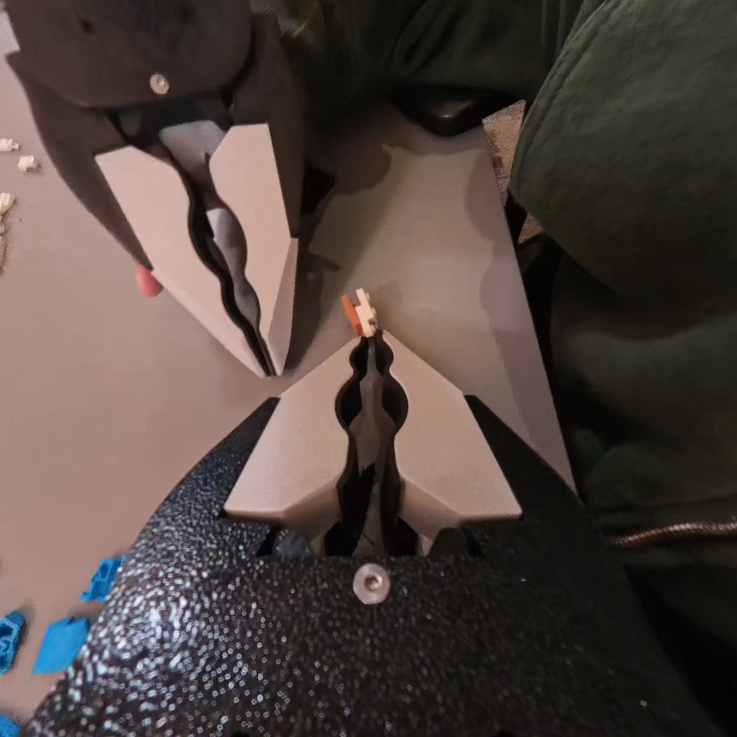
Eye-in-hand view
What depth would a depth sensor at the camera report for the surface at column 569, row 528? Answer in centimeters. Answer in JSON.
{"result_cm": 6.1}
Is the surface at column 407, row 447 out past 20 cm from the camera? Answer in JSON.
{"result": false}
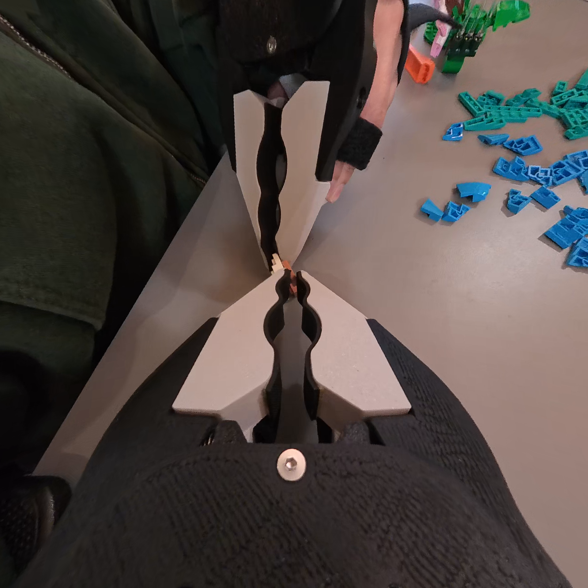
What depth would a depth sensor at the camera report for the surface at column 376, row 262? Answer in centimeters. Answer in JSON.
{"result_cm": 17.9}
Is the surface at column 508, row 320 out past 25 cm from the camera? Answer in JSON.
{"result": false}
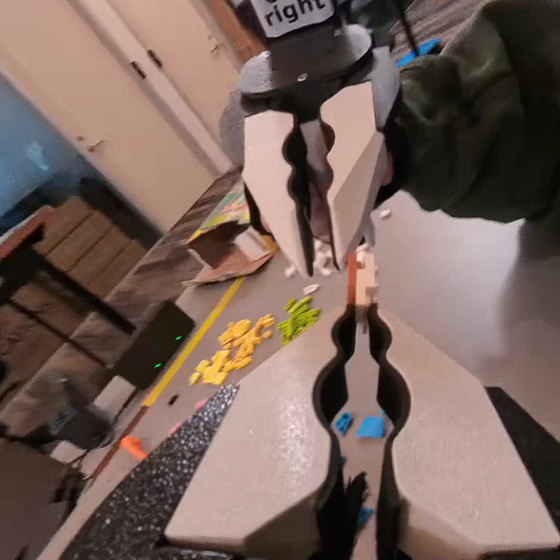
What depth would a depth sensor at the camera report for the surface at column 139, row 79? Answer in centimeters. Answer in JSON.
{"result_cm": 452.0}
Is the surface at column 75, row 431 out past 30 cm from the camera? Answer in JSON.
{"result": true}
